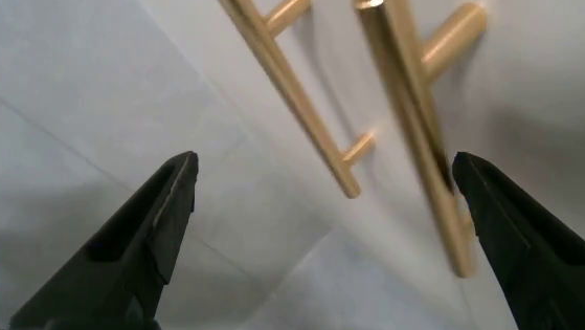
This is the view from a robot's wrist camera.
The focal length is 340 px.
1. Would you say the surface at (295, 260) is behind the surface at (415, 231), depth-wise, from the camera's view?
Yes.
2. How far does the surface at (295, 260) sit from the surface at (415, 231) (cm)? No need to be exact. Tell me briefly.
approx 58 cm
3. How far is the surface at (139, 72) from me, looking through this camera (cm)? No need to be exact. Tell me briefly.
Depth: 52 cm.
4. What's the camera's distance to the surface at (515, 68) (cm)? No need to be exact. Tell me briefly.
About 10 cm.
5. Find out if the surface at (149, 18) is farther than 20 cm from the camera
Yes.
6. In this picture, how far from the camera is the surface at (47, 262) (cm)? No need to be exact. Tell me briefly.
About 56 cm from the camera.
